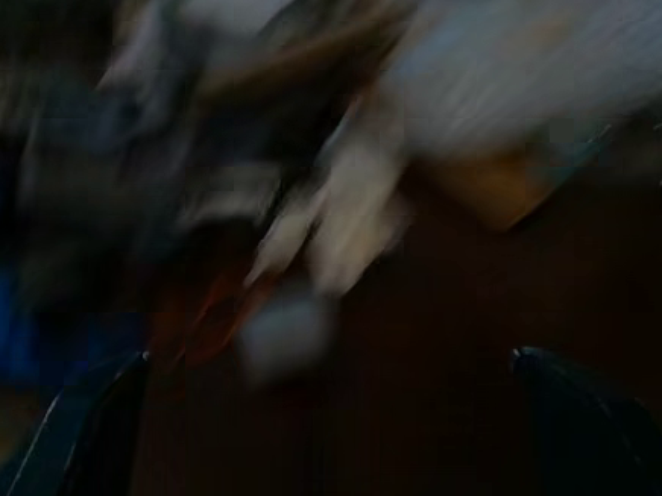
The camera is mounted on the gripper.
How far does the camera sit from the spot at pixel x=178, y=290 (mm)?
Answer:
Maybe 288 mm.
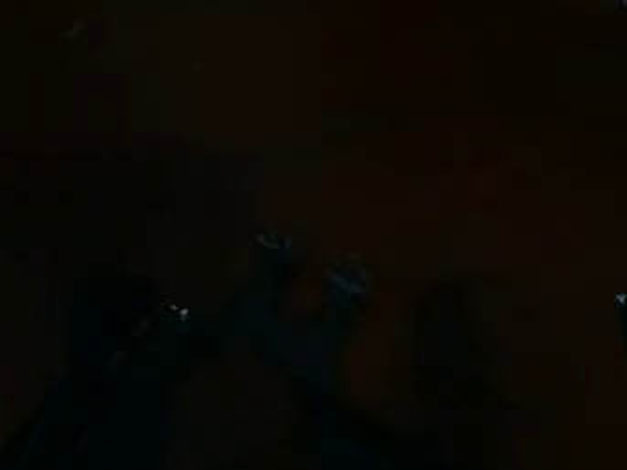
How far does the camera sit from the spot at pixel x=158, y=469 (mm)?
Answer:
Maybe 93 mm.
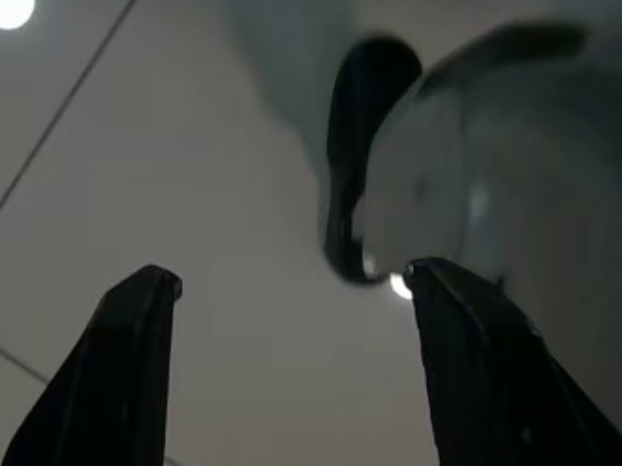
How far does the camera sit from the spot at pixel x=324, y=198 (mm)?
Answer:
Maybe 639 mm.
